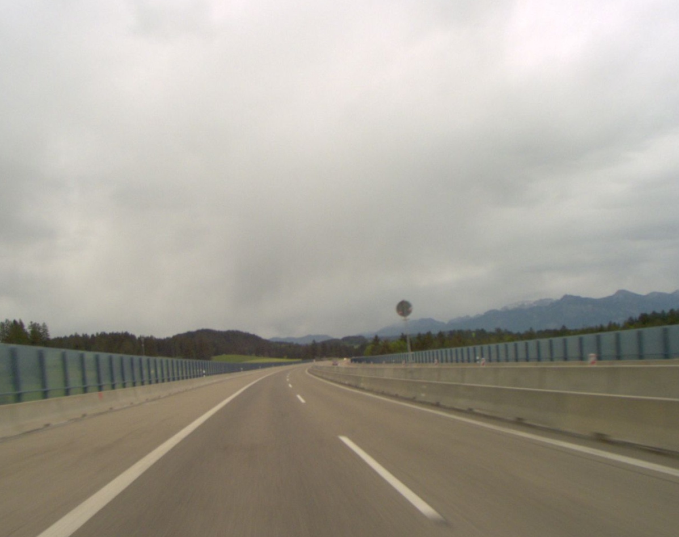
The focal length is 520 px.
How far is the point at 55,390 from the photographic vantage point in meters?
16.8

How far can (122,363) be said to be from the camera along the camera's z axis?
85.2 feet

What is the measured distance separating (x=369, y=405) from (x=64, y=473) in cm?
1488

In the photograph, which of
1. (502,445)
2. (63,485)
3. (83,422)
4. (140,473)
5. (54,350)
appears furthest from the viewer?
(54,350)

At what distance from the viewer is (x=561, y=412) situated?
1122cm

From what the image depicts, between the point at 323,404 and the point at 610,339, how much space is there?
23636 millimetres

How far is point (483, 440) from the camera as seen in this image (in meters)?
10.9

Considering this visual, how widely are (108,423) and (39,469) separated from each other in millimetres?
7854

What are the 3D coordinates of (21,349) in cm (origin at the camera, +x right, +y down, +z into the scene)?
(-1042, 248, 1534)

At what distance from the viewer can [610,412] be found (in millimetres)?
9725

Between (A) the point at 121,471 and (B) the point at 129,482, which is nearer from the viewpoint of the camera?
(B) the point at 129,482

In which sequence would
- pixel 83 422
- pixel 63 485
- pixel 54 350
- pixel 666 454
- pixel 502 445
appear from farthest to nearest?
pixel 54 350 > pixel 83 422 > pixel 502 445 > pixel 666 454 > pixel 63 485

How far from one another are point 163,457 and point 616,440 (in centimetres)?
805

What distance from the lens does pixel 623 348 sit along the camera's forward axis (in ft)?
115

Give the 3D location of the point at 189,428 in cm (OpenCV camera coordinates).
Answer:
(-423, 438, 1345)

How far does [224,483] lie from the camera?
6.87 metres

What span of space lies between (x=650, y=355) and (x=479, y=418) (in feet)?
73.0

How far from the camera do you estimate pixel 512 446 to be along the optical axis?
1002cm

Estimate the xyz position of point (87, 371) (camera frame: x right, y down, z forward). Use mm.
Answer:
(-10904, 4259, 20432)

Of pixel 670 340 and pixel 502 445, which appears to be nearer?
pixel 502 445

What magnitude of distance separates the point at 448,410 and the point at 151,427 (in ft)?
31.5

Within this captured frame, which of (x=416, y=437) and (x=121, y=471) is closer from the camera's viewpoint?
(x=121, y=471)

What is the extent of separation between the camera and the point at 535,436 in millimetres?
11246
